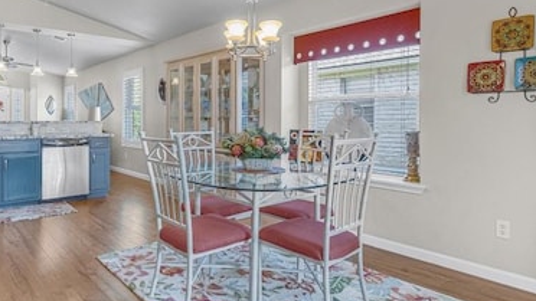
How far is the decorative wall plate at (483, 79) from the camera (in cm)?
261.7
